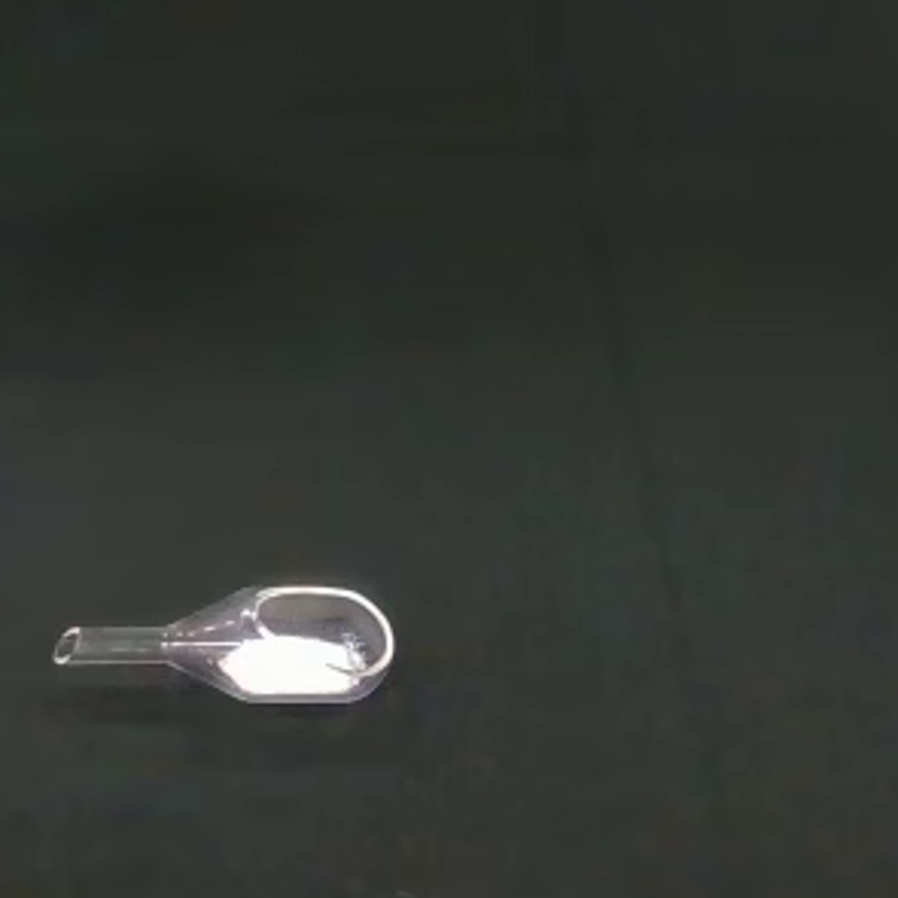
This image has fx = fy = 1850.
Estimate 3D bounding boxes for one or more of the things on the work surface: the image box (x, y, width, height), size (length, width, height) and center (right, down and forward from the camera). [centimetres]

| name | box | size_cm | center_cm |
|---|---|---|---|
| clear glass flask | [52, 588, 344, 115] | [10.6, 2.9, 2.0] | [-7.2, 6.1, 60.0] |

